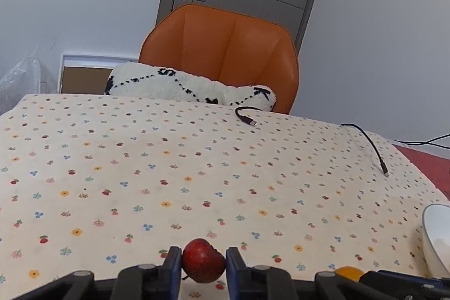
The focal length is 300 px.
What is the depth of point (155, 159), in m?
0.309
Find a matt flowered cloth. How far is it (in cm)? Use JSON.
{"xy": [74, 181], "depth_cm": 25.1}
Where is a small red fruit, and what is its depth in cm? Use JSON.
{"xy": [203, 263], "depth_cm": 14.3}
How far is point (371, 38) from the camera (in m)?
1.108
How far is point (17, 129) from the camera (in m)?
0.299
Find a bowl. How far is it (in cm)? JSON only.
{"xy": [442, 222], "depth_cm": 29.0}
